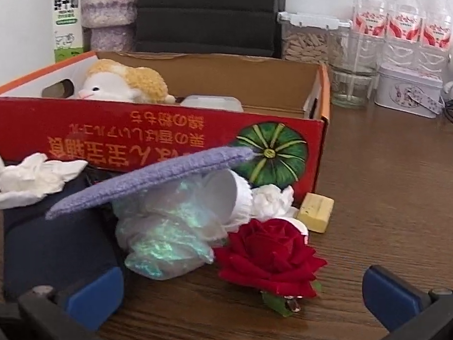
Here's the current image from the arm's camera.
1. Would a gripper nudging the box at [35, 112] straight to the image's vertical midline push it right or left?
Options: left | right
right
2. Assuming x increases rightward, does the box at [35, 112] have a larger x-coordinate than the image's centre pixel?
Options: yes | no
no
